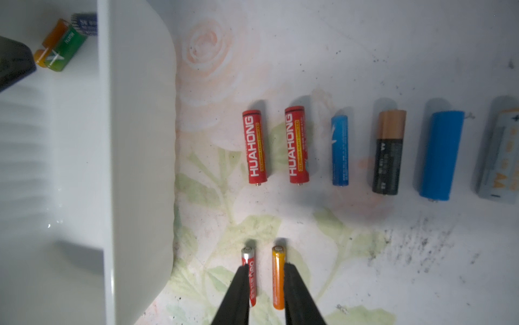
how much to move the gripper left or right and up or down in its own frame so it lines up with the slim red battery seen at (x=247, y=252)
1.0 cm to the left, then 2.9 cm down
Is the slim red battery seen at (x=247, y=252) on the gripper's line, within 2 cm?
No
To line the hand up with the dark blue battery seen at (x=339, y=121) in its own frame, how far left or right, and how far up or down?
5.0 cm to the right, then 6.0 cm up
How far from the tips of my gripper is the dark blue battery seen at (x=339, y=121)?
Around 9.5 cm
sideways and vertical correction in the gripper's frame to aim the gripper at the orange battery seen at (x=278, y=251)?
1.3 cm to the right, then 2.4 cm down
